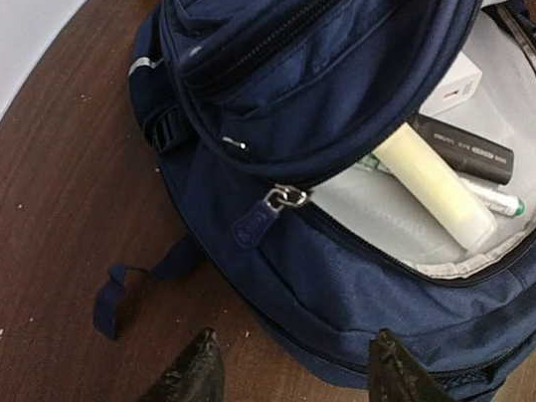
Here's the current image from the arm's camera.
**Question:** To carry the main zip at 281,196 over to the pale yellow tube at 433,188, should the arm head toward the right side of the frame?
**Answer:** yes

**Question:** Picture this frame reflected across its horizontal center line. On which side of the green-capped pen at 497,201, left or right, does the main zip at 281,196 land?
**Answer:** left

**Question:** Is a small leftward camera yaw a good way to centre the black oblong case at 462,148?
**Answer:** no

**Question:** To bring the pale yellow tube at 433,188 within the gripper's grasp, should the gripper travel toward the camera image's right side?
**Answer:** yes

